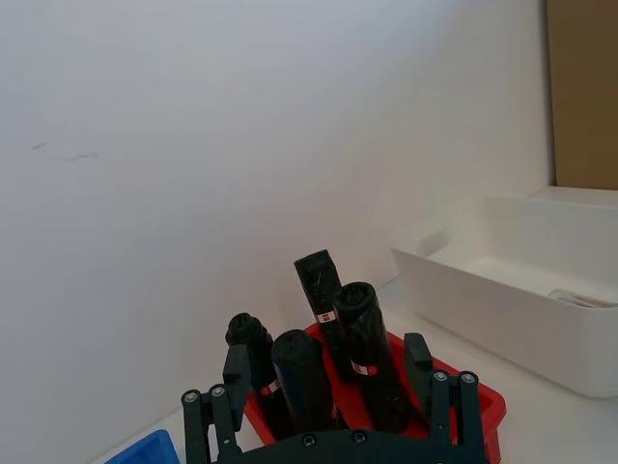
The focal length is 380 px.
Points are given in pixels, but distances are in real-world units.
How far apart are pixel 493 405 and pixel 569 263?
30.6 centimetres

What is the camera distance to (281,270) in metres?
0.55

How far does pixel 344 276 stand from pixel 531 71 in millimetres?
558

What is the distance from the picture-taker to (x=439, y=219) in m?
0.59

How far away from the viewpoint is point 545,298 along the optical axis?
1.114 feet

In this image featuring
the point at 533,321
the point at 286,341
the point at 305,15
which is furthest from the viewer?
the point at 305,15

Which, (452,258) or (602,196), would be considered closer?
(452,258)

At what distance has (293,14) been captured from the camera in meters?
0.50

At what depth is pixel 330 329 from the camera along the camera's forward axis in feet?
1.46

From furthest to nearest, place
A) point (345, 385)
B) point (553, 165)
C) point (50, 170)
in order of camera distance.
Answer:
1. point (553, 165)
2. point (345, 385)
3. point (50, 170)

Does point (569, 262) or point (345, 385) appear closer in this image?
point (345, 385)

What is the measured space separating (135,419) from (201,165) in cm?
33.5

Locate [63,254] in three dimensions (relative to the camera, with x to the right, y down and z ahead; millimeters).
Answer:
(-274, 32, 417)

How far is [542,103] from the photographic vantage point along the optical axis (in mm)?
771

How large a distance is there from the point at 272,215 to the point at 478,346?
0.31 m

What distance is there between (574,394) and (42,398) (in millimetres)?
566

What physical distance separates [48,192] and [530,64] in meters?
0.83

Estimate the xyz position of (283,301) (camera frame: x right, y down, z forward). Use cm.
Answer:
(-4.1, 11.1, 56.3)

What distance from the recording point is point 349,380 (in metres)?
0.45

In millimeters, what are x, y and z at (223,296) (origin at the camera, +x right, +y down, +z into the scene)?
(-119, 95, 516)

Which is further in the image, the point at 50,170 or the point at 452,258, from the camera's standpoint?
the point at 452,258

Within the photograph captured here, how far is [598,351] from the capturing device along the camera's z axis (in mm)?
324

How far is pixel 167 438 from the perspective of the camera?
37.4cm
